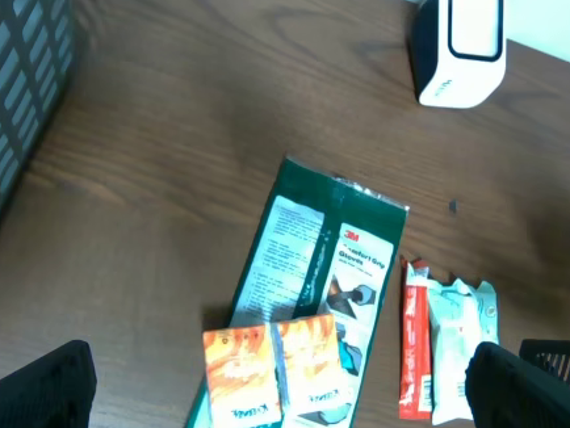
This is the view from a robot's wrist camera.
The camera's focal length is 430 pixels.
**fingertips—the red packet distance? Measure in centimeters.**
About 35 cm.

